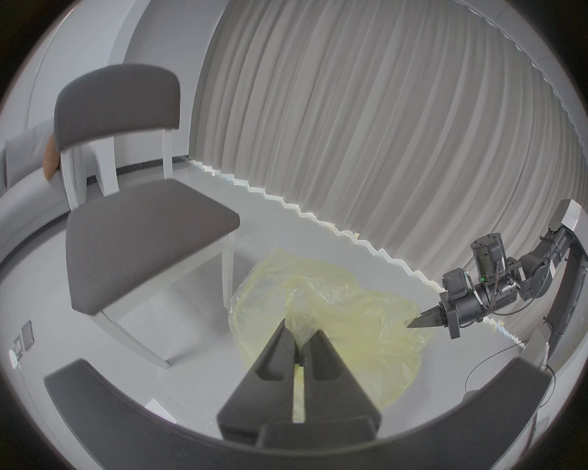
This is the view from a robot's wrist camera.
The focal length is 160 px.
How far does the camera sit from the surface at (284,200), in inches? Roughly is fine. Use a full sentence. Relative to the camera, the surface at (284,200) sits at a depth of 60 in.
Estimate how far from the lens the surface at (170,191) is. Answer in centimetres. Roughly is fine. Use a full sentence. The surface at (170,191) is at a depth of 37 cm.
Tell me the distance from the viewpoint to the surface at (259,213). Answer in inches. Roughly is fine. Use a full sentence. Along the camera's viewing axis, the surface at (259,213) is 50 in out.
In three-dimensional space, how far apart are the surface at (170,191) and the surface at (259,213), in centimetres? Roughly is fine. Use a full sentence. The estimated distance from the surface at (259,213) to the surface at (170,191) is 92 cm.
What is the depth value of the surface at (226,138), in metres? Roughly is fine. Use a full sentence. The z-distance from the camera to the surface at (226,138) is 1.47 m.
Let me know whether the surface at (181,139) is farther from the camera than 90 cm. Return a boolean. True
